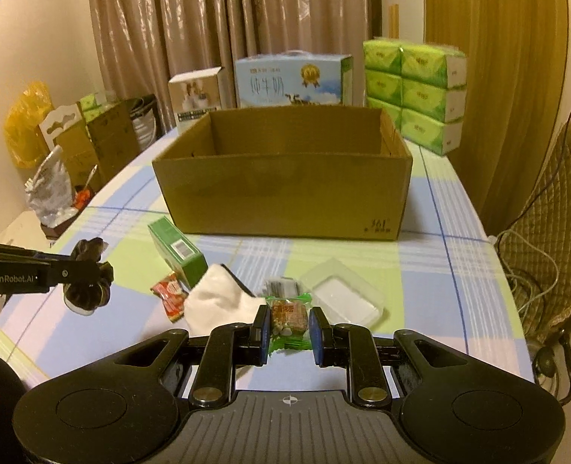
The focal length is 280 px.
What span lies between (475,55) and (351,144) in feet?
1.615

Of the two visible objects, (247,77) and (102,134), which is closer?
(247,77)

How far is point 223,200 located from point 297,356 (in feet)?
0.723

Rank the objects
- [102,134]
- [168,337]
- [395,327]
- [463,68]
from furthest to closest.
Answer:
[102,134], [463,68], [395,327], [168,337]

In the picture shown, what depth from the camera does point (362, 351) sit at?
0.076m

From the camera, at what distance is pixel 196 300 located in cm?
26.5

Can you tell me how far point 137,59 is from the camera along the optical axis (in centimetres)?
142.3

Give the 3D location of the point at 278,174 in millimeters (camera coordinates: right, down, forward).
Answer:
(-9, -69, 334)

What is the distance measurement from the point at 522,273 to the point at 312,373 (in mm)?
812

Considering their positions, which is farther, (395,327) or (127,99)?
(127,99)

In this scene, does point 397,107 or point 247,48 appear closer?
point 397,107

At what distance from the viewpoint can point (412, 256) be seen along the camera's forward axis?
357mm

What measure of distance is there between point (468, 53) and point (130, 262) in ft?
2.945

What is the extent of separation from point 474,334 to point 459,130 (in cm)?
51.9

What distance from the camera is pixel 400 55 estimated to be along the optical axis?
0.522m

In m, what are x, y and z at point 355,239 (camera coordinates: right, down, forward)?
(0.099, 0.010, 0.390)

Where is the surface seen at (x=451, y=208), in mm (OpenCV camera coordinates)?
(286, -44, 428)

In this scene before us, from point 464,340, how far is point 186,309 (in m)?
0.300

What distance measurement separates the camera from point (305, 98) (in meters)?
0.619

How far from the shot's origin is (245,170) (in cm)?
33.6

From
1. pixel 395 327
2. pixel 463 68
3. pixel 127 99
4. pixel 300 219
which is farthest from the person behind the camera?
pixel 127 99

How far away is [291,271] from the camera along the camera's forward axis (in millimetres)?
355

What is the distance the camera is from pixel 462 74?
46.3 cm
